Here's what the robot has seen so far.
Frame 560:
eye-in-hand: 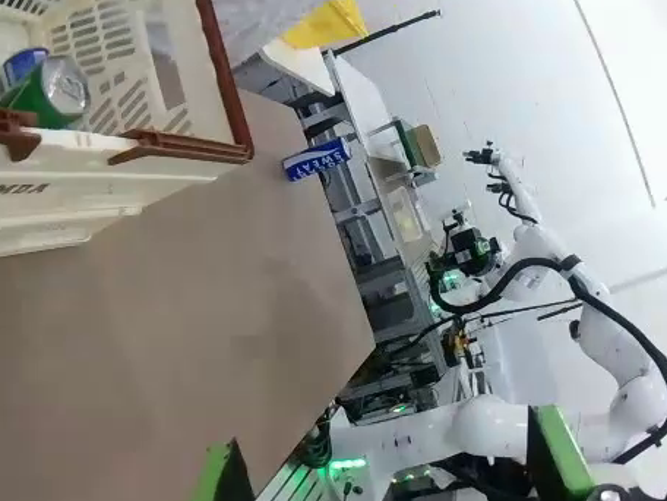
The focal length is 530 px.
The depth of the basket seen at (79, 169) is 27.5 cm.
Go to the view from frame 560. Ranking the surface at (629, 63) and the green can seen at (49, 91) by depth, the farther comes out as the surface at (629, 63).
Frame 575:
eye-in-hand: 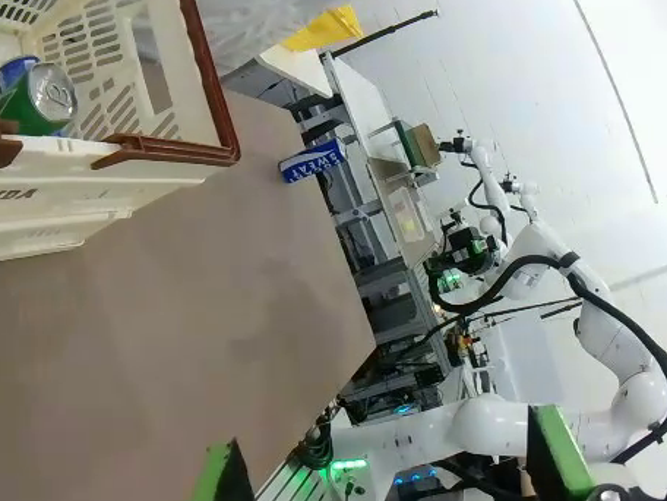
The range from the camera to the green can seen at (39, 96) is 31.9 cm.
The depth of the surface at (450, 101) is 383.3 cm.
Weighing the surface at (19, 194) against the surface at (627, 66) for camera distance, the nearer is the surface at (19, 194).
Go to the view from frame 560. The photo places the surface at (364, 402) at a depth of 287.1 cm.
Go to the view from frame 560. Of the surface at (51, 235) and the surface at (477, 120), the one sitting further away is the surface at (477, 120).
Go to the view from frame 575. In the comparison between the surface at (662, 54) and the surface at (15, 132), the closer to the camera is the surface at (15, 132).
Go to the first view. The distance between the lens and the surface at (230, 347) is 75.8 cm.
